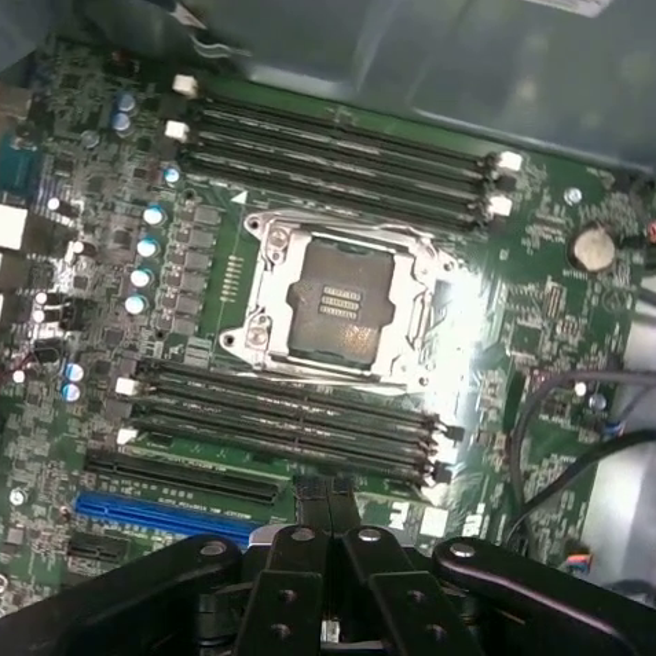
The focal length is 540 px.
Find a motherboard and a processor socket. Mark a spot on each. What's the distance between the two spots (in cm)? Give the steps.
Motherboard: at (283, 285), depth ≈ 24.9 cm
Processor socket: at (339, 311), depth ≈ 25.5 cm
Offset in the image plane ≈ 2.8 cm
Depth offset = 25.5 − 24.9 = 0.6 cm
Total distance = √(offset in the image plane² + depth offset²) = √(2.8² + 0.6²) = 2.9 cm
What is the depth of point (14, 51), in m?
0.193
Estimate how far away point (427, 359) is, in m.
0.259
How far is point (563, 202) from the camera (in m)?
0.260
